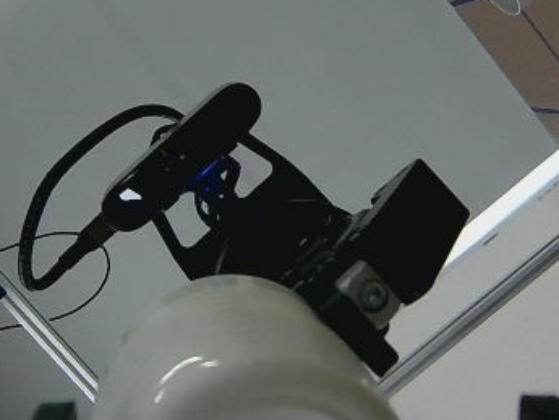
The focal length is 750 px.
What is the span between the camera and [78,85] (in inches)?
93.66

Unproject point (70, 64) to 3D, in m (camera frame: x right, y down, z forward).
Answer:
(-0.671, -0.467, 2.364)

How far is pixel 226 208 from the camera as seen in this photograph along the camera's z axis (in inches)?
12.60

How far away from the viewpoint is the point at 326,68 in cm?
250.3

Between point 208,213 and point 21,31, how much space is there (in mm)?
2216

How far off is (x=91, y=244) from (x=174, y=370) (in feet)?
0.73

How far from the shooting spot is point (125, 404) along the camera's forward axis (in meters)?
0.14

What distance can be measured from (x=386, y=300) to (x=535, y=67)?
42.41 inches

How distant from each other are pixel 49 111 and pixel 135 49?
1.118 ft

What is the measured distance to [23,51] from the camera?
2333 mm

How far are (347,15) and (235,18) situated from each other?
1.229 feet

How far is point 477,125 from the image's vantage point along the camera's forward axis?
2621 millimetres

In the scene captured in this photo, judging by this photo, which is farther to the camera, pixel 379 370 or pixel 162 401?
pixel 379 370

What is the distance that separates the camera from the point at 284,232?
30.7cm

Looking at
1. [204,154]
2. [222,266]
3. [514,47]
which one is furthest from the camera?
[514,47]

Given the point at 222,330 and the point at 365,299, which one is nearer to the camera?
the point at 222,330

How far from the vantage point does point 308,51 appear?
248.3cm

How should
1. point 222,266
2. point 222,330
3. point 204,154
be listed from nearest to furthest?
point 222,330 → point 222,266 → point 204,154

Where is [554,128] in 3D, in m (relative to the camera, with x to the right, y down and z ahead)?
(0.476, -0.141, 1.326)

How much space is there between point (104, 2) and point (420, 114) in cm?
111.8

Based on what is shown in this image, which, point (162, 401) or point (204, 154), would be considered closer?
point (162, 401)

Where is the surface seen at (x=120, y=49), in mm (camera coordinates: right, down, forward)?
(-513, -518, 2382)

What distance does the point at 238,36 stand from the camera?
243.8 centimetres
